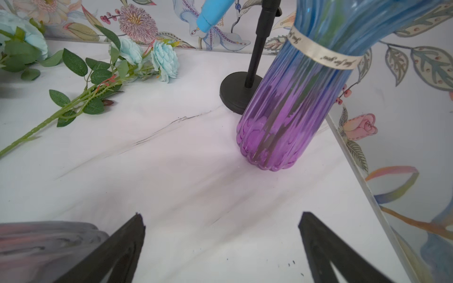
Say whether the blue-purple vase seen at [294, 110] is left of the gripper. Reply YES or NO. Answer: NO.
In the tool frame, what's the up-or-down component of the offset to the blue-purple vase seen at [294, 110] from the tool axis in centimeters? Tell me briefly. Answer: 3.4cm up in the wrist view.
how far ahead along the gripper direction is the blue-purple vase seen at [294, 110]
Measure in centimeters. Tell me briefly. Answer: 10.5cm more.
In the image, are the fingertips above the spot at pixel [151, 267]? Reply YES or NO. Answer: YES.
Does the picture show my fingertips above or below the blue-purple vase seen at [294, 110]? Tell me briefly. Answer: In the picture, the fingertips are below the blue-purple vase seen at [294, 110].
